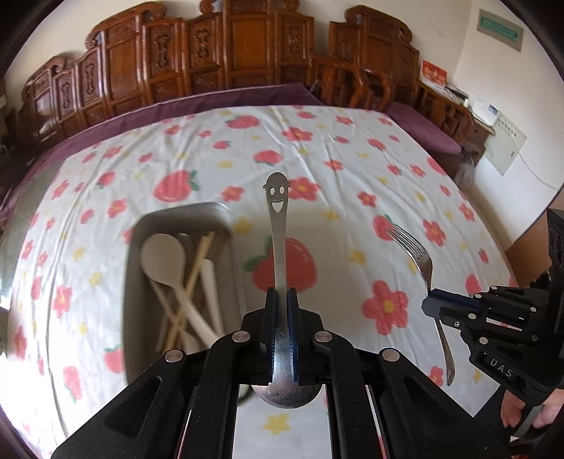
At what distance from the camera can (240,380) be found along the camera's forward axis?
66 mm

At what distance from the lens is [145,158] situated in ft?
1.208

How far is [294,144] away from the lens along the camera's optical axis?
411 millimetres

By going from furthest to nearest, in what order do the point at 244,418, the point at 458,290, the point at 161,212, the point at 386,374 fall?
the point at 458,290 > the point at 161,212 > the point at 244,418 > the point at 386,374

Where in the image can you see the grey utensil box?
(183, 216)

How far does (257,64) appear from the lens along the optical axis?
861 mm

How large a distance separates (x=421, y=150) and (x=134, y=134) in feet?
2.601

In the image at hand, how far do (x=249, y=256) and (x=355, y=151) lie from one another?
1.078ft

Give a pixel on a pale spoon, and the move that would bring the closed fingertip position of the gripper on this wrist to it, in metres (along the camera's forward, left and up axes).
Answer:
(162, 257), offset (0.096, 0.139, 0.015)

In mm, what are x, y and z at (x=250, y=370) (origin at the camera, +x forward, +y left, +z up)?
(66, 11, -46)

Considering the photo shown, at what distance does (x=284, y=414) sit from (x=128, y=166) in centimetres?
49.9

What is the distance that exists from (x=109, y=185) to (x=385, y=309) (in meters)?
0.514

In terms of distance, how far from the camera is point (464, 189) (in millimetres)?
1273

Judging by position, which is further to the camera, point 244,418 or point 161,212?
point 161,212

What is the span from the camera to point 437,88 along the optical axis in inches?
39.41

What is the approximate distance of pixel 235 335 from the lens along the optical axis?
0.254 ft

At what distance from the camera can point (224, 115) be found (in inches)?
18.89

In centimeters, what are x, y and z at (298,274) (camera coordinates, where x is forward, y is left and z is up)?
(25.4, -2.0, -4.0)

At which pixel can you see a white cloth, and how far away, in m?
[352,176], 0.368 m

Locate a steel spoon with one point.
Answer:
[277, 226]

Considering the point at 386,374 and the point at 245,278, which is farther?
the point at 245,278
